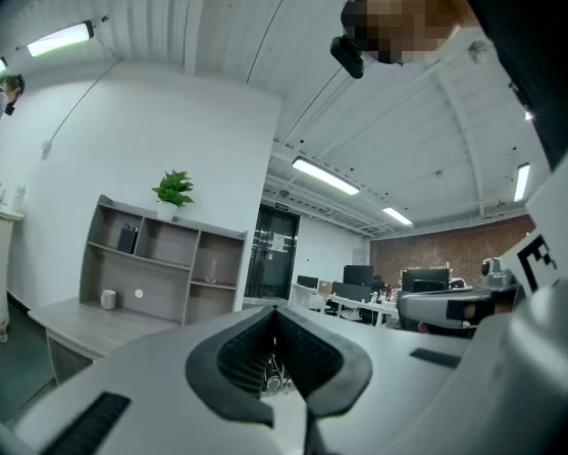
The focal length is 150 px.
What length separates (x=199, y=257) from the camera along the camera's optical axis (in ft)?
2.657

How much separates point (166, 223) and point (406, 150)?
2798mm

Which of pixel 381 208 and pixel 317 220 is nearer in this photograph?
pixel 381 208

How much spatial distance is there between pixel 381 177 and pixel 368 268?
159.9 cm

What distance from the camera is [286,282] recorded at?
3.832 meters

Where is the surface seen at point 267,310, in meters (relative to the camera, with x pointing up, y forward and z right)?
(-0.056, 0.096, -0.011)

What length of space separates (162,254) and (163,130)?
2.847ft

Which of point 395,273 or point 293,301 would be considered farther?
point 395,273

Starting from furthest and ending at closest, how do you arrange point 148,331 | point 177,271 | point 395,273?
1. point 395,273
2. point 177,271
3. point 148,331

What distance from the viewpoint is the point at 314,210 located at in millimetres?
4117

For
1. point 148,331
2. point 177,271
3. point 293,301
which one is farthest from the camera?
point 293,301

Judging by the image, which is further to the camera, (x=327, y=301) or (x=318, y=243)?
(x=318, y=243)

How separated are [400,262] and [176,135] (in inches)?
222.09

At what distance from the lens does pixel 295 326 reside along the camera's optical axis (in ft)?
0.260

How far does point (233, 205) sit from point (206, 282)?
496 millimetres

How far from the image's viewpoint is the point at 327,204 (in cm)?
345.9

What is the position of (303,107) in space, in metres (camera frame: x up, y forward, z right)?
(1.375, 1.513, 0.237)

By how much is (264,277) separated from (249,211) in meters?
2.978

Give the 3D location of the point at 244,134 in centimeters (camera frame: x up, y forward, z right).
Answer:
(73.7, 108.1, -30.4)

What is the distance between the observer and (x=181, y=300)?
717 millimetres

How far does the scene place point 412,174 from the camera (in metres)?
2.147

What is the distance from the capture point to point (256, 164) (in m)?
1.085

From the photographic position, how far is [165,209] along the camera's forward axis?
26.50 inches
